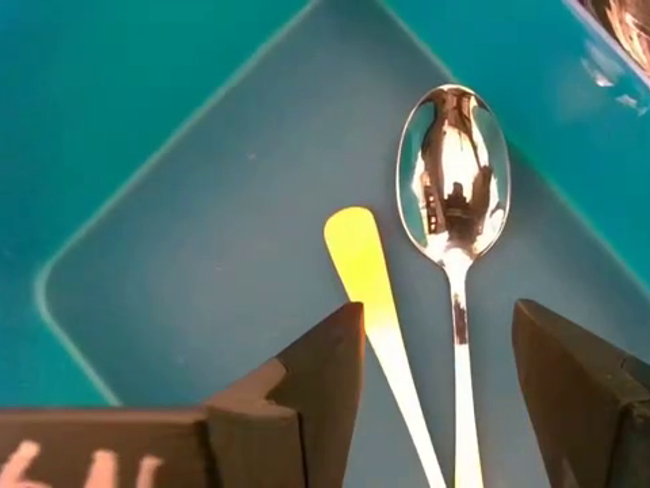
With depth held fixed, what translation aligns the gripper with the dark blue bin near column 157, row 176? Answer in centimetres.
9.6 centimetres to the left / 2.4 centimetres up.
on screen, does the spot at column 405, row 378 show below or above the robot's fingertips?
Below.
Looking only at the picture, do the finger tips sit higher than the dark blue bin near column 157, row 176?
No.
